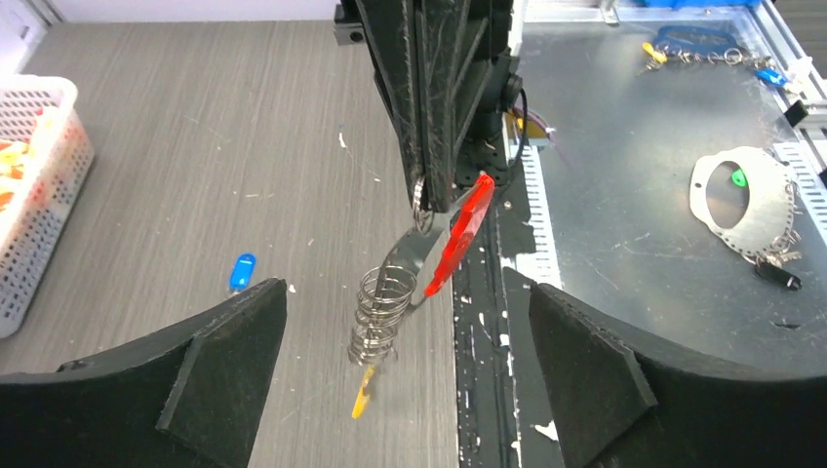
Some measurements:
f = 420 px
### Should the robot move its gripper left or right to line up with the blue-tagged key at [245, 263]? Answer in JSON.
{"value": "left"}

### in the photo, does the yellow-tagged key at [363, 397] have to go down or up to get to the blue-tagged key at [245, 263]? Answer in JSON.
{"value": "up"}

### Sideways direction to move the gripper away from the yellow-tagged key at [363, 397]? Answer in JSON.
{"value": "right"}

